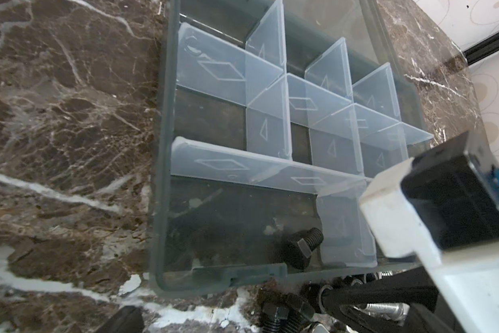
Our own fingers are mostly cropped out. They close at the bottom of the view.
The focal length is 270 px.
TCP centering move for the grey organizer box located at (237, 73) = left 0.02 metres, up 0.06 metres
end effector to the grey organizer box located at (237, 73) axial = 0.14 metres
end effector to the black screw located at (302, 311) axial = 0.07 metres
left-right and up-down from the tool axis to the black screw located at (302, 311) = right 0.02 metres, down 0.08 metres
